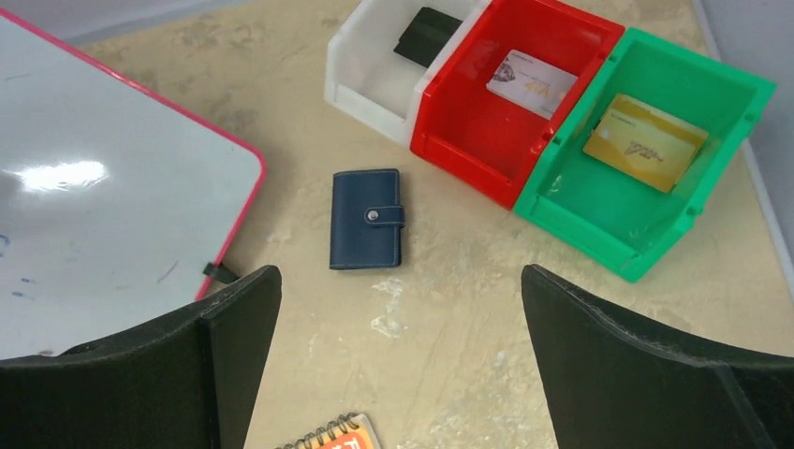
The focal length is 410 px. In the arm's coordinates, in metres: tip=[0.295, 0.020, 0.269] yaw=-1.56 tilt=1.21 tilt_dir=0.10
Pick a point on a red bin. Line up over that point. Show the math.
Red bin: pixel (480, 136)
Where the gripper would land: (463, 326)
Error right in the picture ≈ 0.028 m
Error up in the picture ≈ 0.196 m
Picture right, in the arm's axes = (cos(yaw), sin(yaw)) = (cos(-1.56), sin(-1.56)) = (0.011, -1.000)
Picture up, in the arm's axes = (-sin(yaw), cos(yaw)) = (1.000, 0.011)
Move = error right × picture right + error up × picture up = 0.028 × (0.011, -1.000) + 0.196 × (1.000, 0.011) = (0.196, -0.026) m
Target = tip + move = (0.295, 0.020) + (0.196, -0.026) = (0.491, -0.006) m
Length of the move = √(0.196² + (-0.026)²) = 0.198 m
Lined up to begin with (within 0.02 m)? 0.198 ≥ 0.02, so no
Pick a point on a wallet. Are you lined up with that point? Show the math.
Wallet: pixel (368, 212)
Where the gripper would land: (463, 326)
Error right in the picture ≈ -0.089 m
Error up in the picture ≈ 0.113 m
Picture right, in the arm's axes = (cos(yaw), sin(yaw)) = (cos(-1.56), sin(-1.56)) = (0.011, -1.000)
Picture up, in the arm's axes = (-sin(yaw), cos(yaw)) = (1.000, 0.011)
Move = error right × picture right + error up × picture up = -0.089 × (0.011, -1.000) + 0.113 × (1.000, 0.011) = (0.112, 0.090) m
Target = tip + move = (0.295, 0.020) + (0.112, 0.090) = (0.407, 0.110) m
Length of the move = √(0.112² + 0.090²) = 0.144 m
Lined up (within 0.02 m)? 0.144 ≥ 0.02, so no
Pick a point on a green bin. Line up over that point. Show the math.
Green bin: pixel (621, 220)
Where the gripper would land: (463, 326)
Error right in the picture ≈ 0.152 m
Error up in the picture ≈ 0.093 m
Picture right, in the arm's axes = (cos(yaw), sin(yaw)) = (cos(-1.56), sin(-1.56)) = (0.011, -1.000)
Picture up, in the arm's axes = (-sin(yaw), cos(yaw)) = (1.000, 0.011)
Move = error right × picture right + error up × picture up = 0.152 × (0.011, -1.000) + 0.093 × (1.000, 0.011) = (0.095, -0.151) m
Target = tip + move = (0.295, 0.020) + (0.095, -0.151) = (0.390, -0.131) m
Length of the move = √(0.095² + (-0.151)²) = 0.178 m
Lined up to begin with (within 0.02 m)? 0.178 ≥ 0.02, so no
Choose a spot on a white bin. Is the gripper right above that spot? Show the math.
White bin: pixel (375, 81)
Where the gripper would land: (463, 326)
Error right in the picture ≈ -0.089 m
Error up in the picture ≈ 0.282 m
Picture right, in the arm's axes = (cos(yaw), sin(yaw)) = (cos(-1.56), sin(-1.56)) = (0.011, -1.000)
Picture up, in the arm's axes = (-sin(yaw), cos(yaw)) = (1.000, 0.011)
Move = error right × picture right + error up × picture up = -0.089 × (0.011, -1.000) + 0.282 × (1.000, 0.011) = (0.281, 0.092) m
Target = tip + move = (0.295, 0.020) + (0.281, 0.092) = (0.576, 0.112) m
Length of the move = √(0.281² + 0.092²) = 0.296 m
Lined up (within 0.02 m)? 0.296 ≥ 0.02, so no
